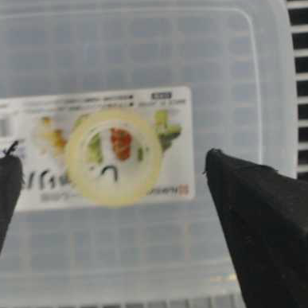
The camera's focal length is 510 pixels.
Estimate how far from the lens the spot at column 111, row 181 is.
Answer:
The camera is 23.2 cm from the spot at column 111, row 181.
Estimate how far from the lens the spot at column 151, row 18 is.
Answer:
The camera is 22.2 cm from the spot at column 151, row 18.
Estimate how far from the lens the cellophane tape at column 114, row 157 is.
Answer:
The camera is 23.1 cm from the cellophane tape at column 114, row 157.
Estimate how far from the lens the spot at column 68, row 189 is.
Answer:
The camera is 23.3 cm from the spot at column 68, row 189.
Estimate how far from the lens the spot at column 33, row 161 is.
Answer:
The camera is 22.9 cm from the spot at column 33, row 161.
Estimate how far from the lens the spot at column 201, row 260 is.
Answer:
The camera is 24.5 cm from the spot at column 201, row 260.
